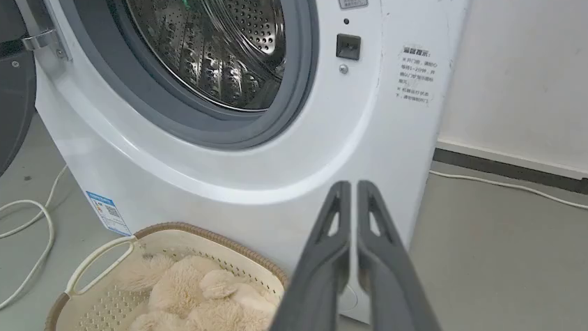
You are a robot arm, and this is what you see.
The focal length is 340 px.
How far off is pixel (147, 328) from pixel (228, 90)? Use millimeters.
Approximately 353 millimeters.
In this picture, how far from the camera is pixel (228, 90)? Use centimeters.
Approximately 53.6 centimeters.
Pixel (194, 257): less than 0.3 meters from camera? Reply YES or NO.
NO.
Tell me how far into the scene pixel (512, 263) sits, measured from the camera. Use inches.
Approximately 25.5 inches.
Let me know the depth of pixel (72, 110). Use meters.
Approximately 0.546 meters.
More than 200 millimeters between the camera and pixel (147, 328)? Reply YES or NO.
YES.
